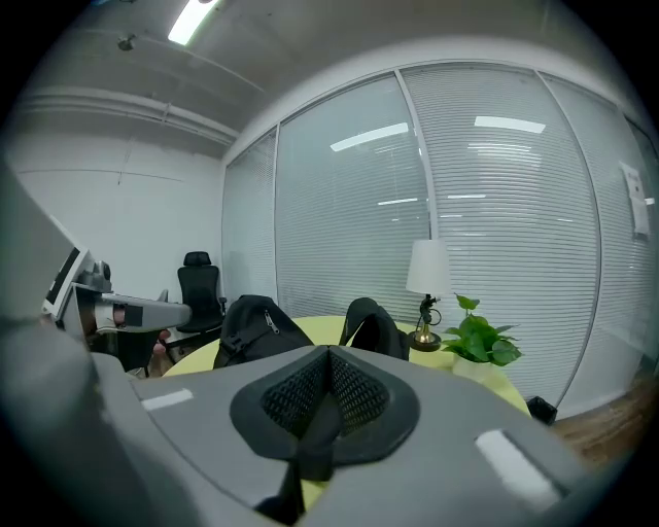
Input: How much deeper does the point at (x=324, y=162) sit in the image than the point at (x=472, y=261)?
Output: Approximately 368 mm
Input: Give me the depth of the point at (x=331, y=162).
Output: Approximately 924 mm
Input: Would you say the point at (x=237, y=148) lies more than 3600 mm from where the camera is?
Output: No
